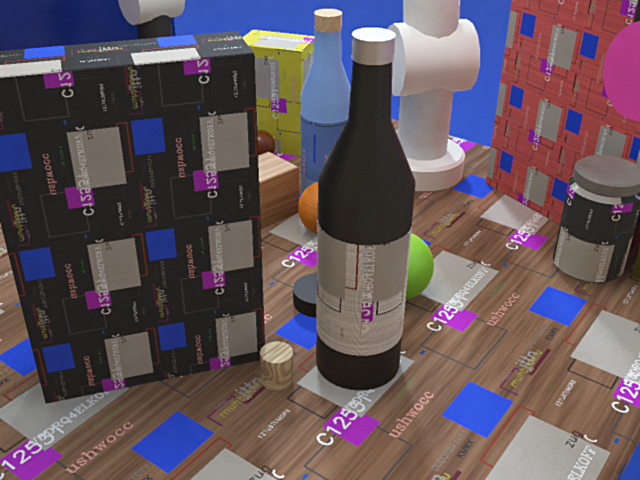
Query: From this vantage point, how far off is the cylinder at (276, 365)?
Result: around 643 millimetres
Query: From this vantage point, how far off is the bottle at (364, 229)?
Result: around 572 millimetres
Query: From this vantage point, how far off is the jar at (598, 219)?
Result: around 754 millimetres
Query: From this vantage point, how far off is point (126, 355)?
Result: around 641 millimetres
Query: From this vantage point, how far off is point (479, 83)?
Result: around 3888 millimetres
